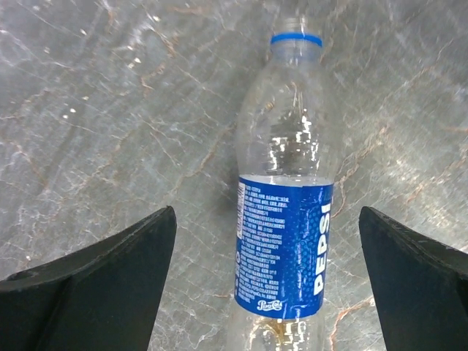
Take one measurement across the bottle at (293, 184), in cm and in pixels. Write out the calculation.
Real span: about 5.2 cm
Edges: (239, 182), (332, 186)
Span in pixels = sqrt((332 - 239)^2 + (186 - 182)^2) = 93 px
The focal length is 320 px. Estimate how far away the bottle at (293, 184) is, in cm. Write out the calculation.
Distance = focal length * real span / span in pixels = 320 * 5.2 / 93 = 17.9 cm
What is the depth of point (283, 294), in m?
0.167
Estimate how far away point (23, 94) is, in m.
0.227
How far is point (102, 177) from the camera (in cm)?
23.2
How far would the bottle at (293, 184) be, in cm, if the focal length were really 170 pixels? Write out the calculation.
Distance = focal length * real span / span in pixels = 170 * 5.2 / 93 = 9.5 cm
